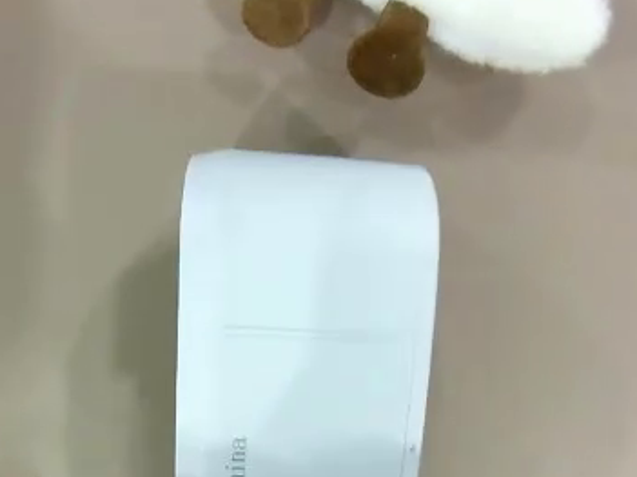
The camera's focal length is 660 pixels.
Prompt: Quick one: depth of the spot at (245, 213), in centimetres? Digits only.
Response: 12.1

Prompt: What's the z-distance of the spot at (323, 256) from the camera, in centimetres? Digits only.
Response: 12.2

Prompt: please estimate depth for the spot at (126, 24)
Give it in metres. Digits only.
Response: 0.175

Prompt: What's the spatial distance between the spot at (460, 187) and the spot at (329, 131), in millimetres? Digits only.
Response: 40

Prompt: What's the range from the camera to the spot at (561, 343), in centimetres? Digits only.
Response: 19.0

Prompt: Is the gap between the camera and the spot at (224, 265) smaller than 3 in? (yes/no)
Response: No

